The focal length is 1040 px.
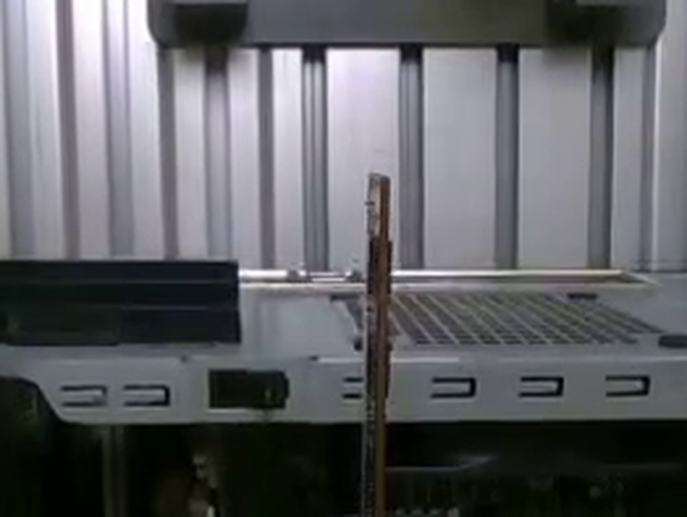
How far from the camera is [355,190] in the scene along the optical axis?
16.57 inches

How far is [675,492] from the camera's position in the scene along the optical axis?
1.295 ft

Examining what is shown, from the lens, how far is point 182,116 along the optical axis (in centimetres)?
41.1

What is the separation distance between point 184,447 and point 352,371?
0.565 ft

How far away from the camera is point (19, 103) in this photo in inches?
15.93

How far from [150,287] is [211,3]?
0.137m

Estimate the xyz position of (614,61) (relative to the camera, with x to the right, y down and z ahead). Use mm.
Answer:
(109, -79, 426)

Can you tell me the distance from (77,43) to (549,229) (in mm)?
204

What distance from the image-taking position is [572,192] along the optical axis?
0.429 meters

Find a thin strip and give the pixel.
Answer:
[376,371]

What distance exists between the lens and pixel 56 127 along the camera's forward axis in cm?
40.6

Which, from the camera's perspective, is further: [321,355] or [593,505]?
[593,505]

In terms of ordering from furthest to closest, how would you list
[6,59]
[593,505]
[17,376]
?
[593,505], [6,59], [17,376]

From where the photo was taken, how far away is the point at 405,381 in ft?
0.839

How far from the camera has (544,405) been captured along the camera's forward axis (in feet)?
0.860

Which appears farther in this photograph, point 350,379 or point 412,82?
point 412,82

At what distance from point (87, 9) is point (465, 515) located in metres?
0.254

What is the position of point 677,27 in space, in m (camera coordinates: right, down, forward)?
(0.135, -0.093, 0.427)
